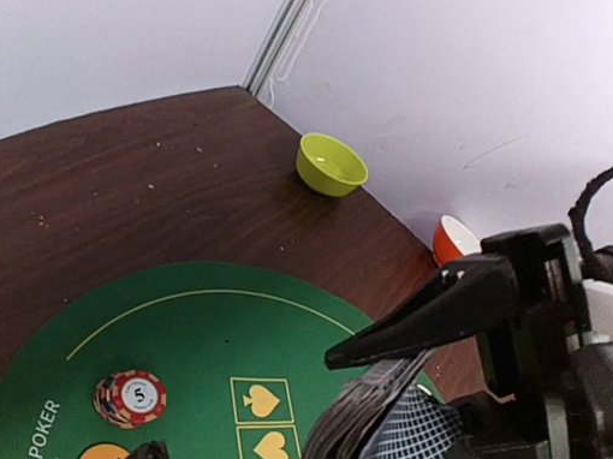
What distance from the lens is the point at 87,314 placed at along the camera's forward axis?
1.009 feet

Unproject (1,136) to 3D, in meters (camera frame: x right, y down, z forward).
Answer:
(-0.365, -0.120, 0.385)

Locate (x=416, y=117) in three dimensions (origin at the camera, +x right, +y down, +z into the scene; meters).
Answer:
(0.183, -0.189, 0.644)

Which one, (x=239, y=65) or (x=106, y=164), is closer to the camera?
(x=106, y=164)

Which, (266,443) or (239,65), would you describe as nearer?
(266,443)

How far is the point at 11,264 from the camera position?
29.9cm

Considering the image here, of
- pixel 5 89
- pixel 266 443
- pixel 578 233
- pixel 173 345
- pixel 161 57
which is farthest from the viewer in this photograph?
pixel 161 57

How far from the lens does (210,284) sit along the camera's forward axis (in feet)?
1.296

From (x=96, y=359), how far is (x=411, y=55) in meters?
0.613

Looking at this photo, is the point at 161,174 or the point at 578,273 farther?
the point at 161,174

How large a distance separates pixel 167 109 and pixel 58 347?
0.405 meters

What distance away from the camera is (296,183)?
59.2 centimetres

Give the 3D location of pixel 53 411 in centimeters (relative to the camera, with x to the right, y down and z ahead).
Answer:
(-19.0, 13.2, 23.9)

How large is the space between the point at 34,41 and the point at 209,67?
328 millimetres

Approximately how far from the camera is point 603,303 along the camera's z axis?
11.0 centimetres

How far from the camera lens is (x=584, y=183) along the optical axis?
0.531 meters

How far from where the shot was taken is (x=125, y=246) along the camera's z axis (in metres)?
0.377

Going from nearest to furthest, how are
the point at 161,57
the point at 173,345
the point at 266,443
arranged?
the point at 266,443, the point at 173,345, the point at 161,57

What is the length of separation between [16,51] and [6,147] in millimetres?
114

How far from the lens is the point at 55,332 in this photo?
0.283 meters

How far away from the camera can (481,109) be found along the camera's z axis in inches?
22.99

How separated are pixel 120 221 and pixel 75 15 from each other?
252 millimetres

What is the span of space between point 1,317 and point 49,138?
0.251 m
